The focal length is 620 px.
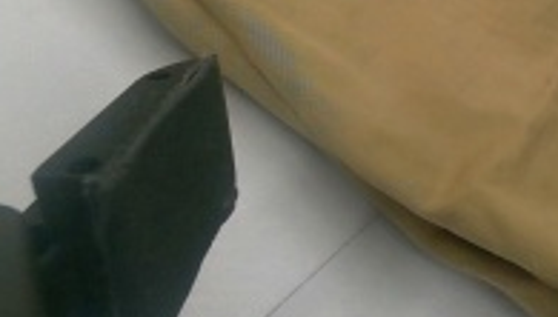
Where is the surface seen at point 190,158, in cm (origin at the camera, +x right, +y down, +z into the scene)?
(-1.3, 0.0, 9.8)

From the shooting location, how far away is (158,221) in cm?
8.9

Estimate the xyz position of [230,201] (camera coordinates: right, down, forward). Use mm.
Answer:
(-8, 8, 116)

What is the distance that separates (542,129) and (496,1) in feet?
0.18

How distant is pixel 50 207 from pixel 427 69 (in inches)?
5.18

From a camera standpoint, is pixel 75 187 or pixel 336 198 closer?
pixel 75 187

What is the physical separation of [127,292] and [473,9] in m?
0.16

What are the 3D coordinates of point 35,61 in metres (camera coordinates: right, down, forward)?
(-0.068, -0.028, 0.195)

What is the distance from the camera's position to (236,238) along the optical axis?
0.17 meters

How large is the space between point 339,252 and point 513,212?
48mm

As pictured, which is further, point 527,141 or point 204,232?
point 527,141

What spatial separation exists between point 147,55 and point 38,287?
13.7cm

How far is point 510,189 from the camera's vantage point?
0.16 metres

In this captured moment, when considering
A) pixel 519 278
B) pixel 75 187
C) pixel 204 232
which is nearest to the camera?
pixel 75 187

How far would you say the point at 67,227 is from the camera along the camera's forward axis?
0.255 feet

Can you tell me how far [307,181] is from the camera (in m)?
0.18

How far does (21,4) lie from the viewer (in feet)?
0.67

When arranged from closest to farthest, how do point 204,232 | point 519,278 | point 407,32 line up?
point 204,232, point 519,278, point 407,32

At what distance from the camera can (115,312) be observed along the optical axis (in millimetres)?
80

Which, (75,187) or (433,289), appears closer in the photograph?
(75,187)

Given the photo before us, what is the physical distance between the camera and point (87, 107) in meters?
0.19

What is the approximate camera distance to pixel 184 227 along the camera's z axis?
0.317ft

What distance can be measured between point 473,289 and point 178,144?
0.11m
